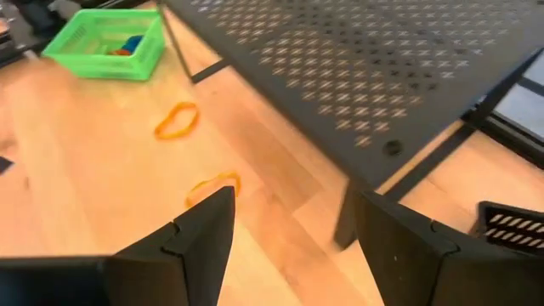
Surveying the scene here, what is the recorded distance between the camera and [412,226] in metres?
0.072

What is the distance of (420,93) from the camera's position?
175mm

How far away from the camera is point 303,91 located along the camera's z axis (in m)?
0.185

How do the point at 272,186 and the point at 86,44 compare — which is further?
the point at 86,44

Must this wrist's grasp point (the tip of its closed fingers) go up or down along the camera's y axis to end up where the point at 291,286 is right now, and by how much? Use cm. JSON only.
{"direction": "down", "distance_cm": 11.0}

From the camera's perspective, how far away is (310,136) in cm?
17.1

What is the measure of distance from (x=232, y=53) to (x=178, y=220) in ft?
0.548

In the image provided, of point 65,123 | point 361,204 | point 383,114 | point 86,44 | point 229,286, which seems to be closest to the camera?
point 361,204

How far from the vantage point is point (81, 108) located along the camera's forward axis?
1.371 feet

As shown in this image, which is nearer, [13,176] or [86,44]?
[13,176]

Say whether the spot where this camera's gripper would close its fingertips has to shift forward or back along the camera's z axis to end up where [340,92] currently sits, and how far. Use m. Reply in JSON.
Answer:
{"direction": "forward", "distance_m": 0.073}

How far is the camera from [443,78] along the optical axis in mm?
180

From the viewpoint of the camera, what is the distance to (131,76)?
1.395 ft

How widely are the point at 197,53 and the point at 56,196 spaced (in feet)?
0.948

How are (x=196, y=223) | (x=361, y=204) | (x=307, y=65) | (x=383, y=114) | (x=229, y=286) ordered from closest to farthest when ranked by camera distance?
(x=196, y=223), (x=361, y=204), (x=383, y=114), (x=307, y=65), (x=229, y=286)

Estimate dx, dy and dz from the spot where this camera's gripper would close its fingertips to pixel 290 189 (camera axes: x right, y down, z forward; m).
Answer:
(0.012, 0.025, 0.207)

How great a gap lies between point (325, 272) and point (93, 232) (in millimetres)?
259

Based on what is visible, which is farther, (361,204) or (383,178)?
(383,178)

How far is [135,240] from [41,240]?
0.371 feet

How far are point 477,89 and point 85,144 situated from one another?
17.36 inches

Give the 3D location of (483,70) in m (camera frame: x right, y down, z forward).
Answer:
(0.140, -0.054, 0.180)

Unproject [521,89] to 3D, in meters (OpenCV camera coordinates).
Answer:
(0.312, -0.078, 0.341)

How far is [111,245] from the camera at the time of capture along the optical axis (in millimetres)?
302

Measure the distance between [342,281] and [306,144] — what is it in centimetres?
15.8

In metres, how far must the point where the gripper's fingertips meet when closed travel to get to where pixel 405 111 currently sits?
0.104

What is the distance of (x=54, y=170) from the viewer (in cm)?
36.2

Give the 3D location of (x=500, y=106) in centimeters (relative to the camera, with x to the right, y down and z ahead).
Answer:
(27.5, -5.5, 32.8)
